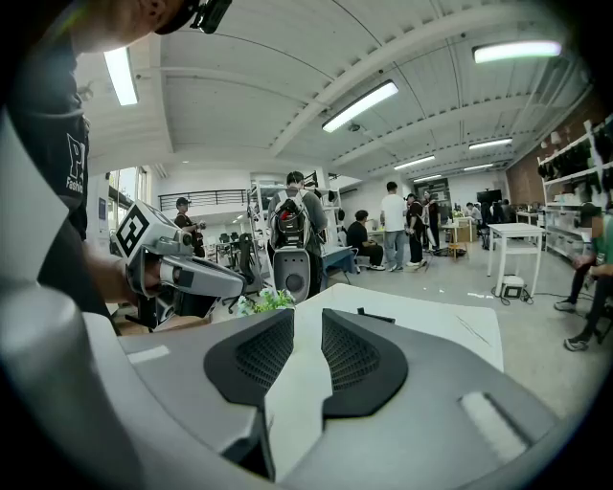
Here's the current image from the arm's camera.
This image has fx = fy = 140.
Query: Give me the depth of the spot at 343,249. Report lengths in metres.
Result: approximately 2.130 metres
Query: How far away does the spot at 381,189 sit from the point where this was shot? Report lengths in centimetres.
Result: approximately 499.0 centimetres
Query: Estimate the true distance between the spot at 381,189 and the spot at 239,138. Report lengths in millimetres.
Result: approximately 4944 millimetres
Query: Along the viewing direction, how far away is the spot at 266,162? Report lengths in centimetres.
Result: approximately 303.8 centimetres
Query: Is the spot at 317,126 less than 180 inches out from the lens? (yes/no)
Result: yes
